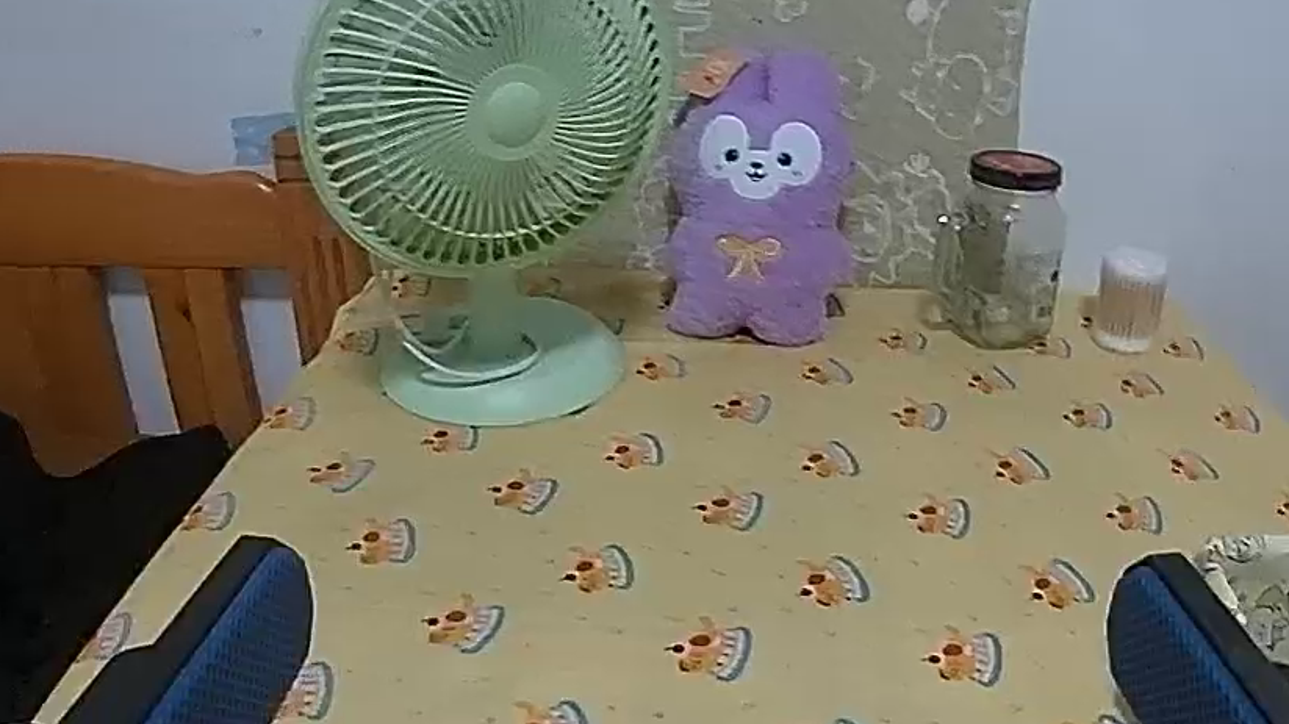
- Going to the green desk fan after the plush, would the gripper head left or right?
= left
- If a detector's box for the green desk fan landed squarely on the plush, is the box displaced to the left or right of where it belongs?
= right
